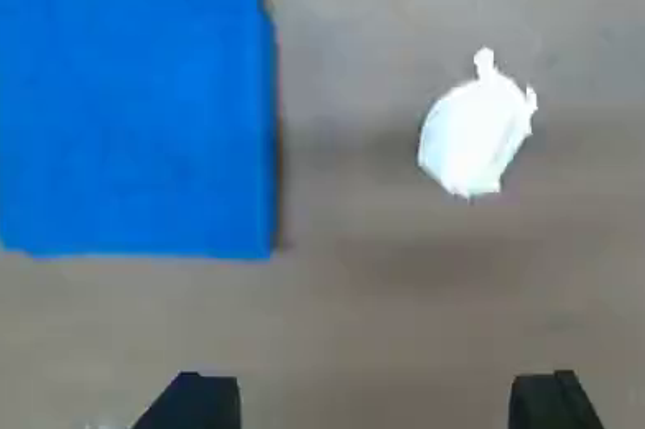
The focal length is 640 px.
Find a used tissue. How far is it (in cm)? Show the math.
Location: (476, 130)
Opposite edges: (437, 181), (518, 86)
Apparent span = √((518 - 437)² + (181 - 86)²) = 125 px
True span ≈ 8.0 cm
Depth = focal length · true span / apparent span = 640 · 8.0 / 125 = 41.0 cm
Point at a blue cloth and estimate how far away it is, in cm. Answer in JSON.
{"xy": [129, 107], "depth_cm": 39.9}
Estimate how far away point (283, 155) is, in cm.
44.4
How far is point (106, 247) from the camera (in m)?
0.419
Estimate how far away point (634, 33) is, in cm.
43.1
